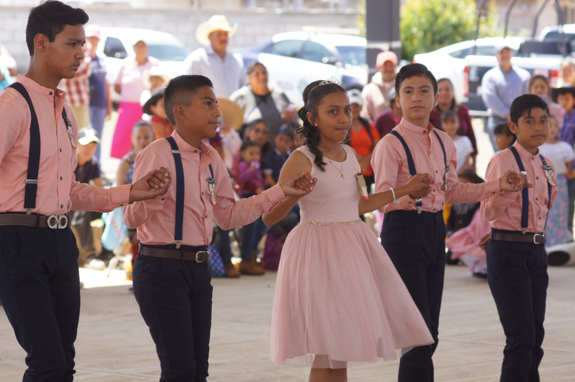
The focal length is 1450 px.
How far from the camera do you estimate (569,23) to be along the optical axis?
4956 centimetres

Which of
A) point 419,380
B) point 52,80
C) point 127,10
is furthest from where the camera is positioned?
point 127,10

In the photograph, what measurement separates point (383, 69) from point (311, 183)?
1196 centimetres

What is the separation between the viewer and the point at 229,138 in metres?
16.2

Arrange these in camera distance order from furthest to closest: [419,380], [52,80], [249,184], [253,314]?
[249,184], [253,314], [419,380], [52,80]

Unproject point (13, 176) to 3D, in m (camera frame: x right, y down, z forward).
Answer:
(-1.07, -0.06, 5.68)

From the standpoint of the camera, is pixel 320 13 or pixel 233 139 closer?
pixel 233 139

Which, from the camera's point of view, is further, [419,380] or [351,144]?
[351,144]

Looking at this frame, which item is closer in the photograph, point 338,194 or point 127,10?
point 338,194

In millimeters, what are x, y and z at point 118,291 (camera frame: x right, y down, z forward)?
(-1573, 936, 13547)

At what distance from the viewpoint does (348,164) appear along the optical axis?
713 centimetres

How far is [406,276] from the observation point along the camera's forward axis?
720 cm

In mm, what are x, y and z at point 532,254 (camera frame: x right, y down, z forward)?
(1242, 323, 7383)

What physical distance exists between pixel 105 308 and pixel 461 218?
5.19 m

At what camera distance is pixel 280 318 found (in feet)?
21.8

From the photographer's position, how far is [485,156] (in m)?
28.3

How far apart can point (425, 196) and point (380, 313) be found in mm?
921

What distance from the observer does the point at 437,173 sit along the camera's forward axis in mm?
7487

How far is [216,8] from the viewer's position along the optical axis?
39477 mm

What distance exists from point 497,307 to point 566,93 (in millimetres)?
11074

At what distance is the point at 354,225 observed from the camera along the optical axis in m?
6.96

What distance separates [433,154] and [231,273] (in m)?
7.59

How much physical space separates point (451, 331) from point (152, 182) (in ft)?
17.0
